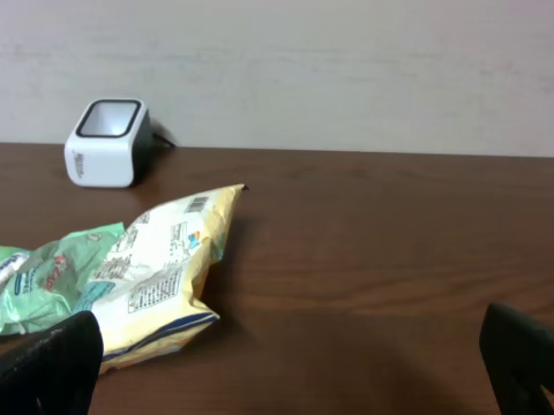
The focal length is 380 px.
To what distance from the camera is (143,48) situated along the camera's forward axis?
54.6cm

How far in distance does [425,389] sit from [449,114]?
445mm

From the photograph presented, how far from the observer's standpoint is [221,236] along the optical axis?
1.057 ft

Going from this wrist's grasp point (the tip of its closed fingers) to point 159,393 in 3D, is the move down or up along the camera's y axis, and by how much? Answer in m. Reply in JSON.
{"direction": "down", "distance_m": 0.092}

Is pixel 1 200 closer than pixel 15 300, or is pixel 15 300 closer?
pixel 15 300

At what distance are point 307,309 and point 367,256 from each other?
9.7 cm

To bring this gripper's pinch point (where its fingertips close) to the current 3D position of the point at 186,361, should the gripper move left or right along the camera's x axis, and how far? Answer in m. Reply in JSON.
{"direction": "left", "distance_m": 0.068}

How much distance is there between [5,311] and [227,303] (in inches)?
6.56

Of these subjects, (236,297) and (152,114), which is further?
(152,114)

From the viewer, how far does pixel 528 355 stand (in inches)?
3.05

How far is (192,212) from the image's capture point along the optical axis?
1.107ft

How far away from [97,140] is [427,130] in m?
0.48

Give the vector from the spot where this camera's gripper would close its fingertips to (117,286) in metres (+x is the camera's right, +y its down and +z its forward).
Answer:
(-0.122, 0.025, 0.188)

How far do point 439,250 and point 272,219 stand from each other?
18.3 cm

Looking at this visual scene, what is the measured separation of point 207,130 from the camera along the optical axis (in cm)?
60.4

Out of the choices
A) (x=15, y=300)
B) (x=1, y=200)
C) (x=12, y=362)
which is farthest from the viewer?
(x=1, y=200)

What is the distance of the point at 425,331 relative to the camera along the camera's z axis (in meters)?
0.30

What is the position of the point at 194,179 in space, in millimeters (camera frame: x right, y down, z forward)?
(-114, -39, 521)

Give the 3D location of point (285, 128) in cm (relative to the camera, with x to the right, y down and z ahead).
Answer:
(1.4, -12.6, 59.6)

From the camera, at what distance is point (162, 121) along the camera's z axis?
0.60m

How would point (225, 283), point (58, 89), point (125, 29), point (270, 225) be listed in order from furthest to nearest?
1. point (58, 89)
2. point (125, 29)
3. point (270, 225)
4. point (225, 283)

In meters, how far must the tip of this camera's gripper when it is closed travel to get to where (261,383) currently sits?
0.19

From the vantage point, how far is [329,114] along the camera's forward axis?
58.0cm

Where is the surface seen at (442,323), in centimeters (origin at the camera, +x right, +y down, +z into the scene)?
(13.6, 9.5, 30.5)

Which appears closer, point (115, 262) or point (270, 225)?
point (115, 262)

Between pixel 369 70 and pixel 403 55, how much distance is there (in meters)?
0.05

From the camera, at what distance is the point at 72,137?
0.48 meters
